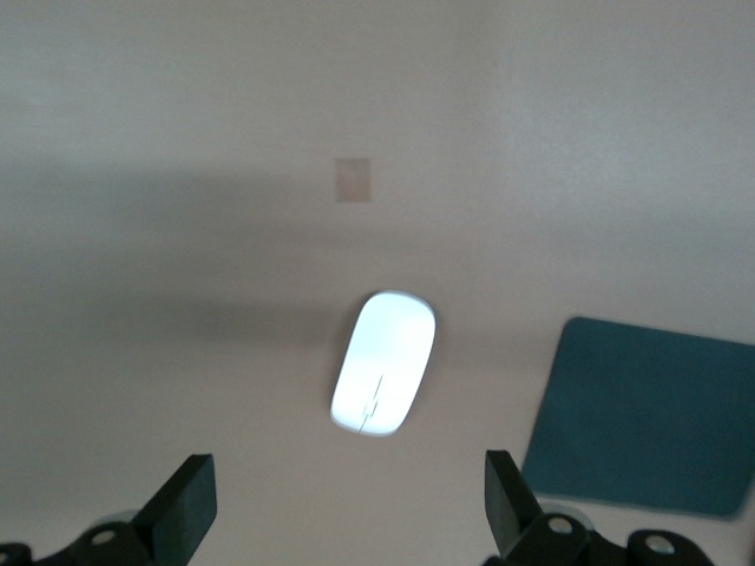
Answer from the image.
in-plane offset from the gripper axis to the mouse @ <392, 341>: right 1.8 cm; up 0.8 cm
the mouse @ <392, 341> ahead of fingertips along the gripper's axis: 17.4 cm
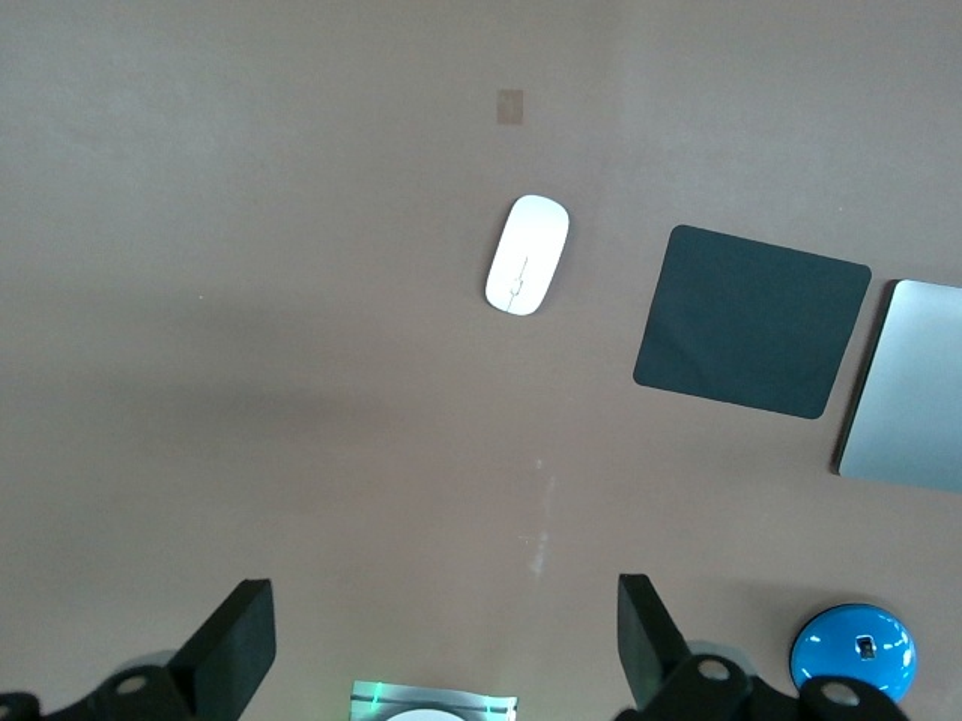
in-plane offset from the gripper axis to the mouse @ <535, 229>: right 5.6 cm; up 15.7 cm
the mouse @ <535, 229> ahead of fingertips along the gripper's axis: 39.4 cm
